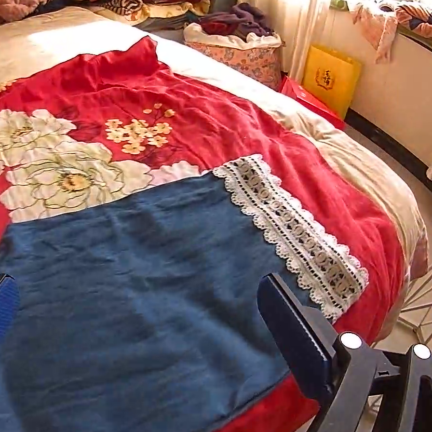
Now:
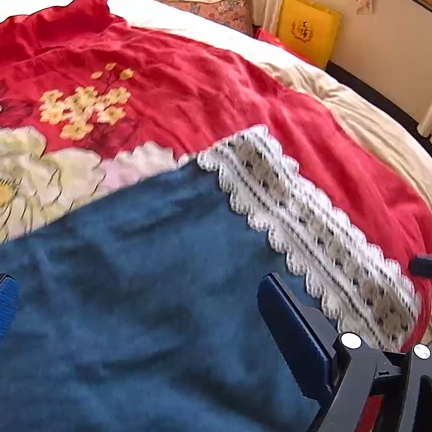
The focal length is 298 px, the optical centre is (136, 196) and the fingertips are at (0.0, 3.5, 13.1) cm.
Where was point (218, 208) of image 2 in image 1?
[223, 200]
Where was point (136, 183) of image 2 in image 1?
[173, 182]
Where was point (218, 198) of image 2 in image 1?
[224, 194]
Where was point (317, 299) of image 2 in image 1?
[283, 260]
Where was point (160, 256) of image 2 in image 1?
[186, 223]
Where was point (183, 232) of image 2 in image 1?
[201, 211]
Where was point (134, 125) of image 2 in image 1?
[173, 149]
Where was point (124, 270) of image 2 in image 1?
[163, 228]
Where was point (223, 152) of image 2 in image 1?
[229, 168]
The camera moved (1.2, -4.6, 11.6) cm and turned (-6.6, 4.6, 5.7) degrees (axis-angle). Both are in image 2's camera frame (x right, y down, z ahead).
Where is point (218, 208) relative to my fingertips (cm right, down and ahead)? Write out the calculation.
In image 1: (223, 200)
Lens distortion: small
Corrected for the turn = (223, 200) rotated by (6.6, -4.6, -5.7) degrees = (196, 158)
Disparity in y = 158 - 208 = -50 px
Pixels from centre = 158 - 196 = -38 px
Depth = (focal length * move down - pixels from centre * move ahead) / disparity = (298 * (-4.6) - (-38) * 11.6) / (-50) = (-1370.8 - (-440.8)) / (-50) = -930 / (-50) = 18.6 cm
Right of the camera ~ 5.3 cm
Down from the camera ~ 0.8 cm
From the fingertips = (right, down, depth) - fingertips = (5.3, 0.8, 18.6) - (0.0, 3.5, 13.1) = (5.3, -2.7, 5.5) cm
Is that point where the fingertips would close? no
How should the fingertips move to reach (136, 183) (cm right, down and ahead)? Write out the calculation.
In image 1: (173, 182)
Lens distortion: small
Corrected for the turn = (173, 182) rotated by (6.6, -4.6, -5.7) degrees = (146, 145)
Disparity in y = 145 - 183 = -38 px
Pixels from centre = 145 - 196 = -51 px
Depth = (focal length * move down - pixels from centre * move ahead) / disparity = (298 * (-4.6) - (-51) * 11.6) / (-38) = (-1370.8 - (-591.6)) / (-38) = -779.2 / (-38) = 20.5 cm
Right of the camera = (x - centre x) * depth / focal length = (136 - 136) * 20.5 / 298 = 0.0 cm
Down from the camera = (y - centre y) * depth / focal length = (183 - 196) * 20.5 / 298 = -0.9 cm
From the fingertips = (right, down, depth) - fingertips = (0.0, -0.9, 20.5) - (0.0, 3.5, 13.1) = (0.0, -4.4, 7.4) cm
Is that point where the fingertips would close? no
